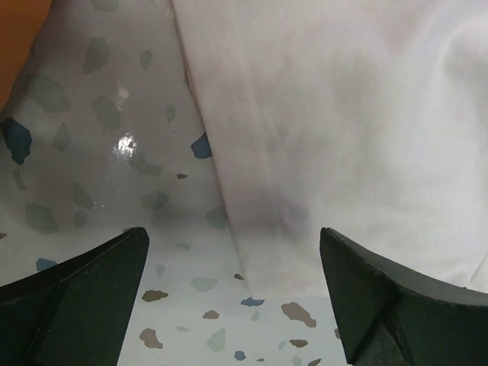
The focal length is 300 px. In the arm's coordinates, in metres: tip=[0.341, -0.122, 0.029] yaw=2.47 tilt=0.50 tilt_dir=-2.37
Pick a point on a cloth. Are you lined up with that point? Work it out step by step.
Cloth: pixel (345, 110)
Where the gripper would land: (231, 218)
Gap right in the picture ~ 0.057 m
Gap up in the picture ~ 0.059 m
Picture right, in the arm's axes = (cos(yaw), sin(yaw)) = (cos(2.47), sin(2.47)) = (-0.783, 0.622)
Picture up, in the arm's axes = (-sin(yaw), cos(yaw)) = (-0.622, -0.783)
Move = gap right * picture right + gap up * picture up = 0.057 * (-0.783, 0.622) + 0.059 * (-0.622, -0.783) = (-0.081, -0.011) m
Goal = tip + move = (0.341, -0.122) + (-0.081, -0.011) = (0.260, -0.133) m
Length of the move = sqrt((-0.081)**2 + (-0.011)**2) = 0.082 m
Lined up (within 0.02 m)? 0.082 >= 0.02, so no
